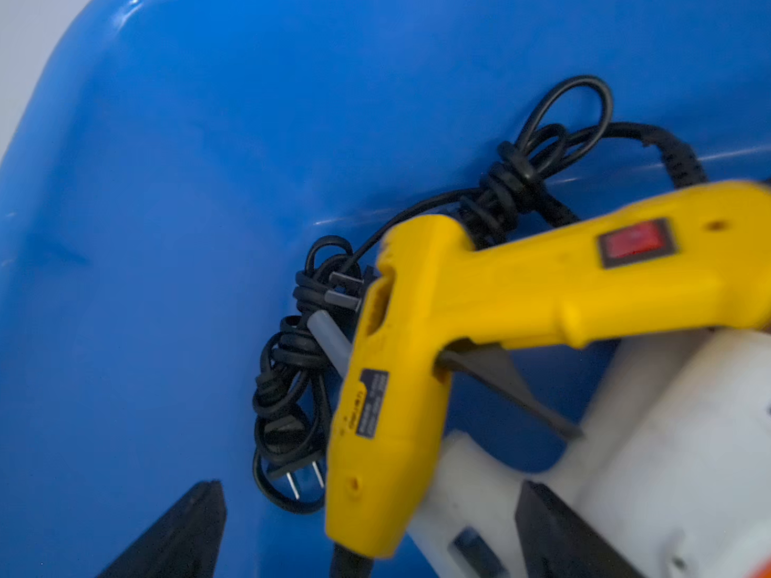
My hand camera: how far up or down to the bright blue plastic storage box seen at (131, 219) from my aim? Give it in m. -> up 0.053
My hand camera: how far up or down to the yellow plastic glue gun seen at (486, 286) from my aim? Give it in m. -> up 0.048
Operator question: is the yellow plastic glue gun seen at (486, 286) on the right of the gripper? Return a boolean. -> true
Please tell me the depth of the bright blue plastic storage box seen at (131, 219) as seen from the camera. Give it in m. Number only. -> 0.118
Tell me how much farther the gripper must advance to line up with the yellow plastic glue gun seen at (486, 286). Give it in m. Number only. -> 0.017
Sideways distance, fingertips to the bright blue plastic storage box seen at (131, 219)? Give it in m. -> left 0.078
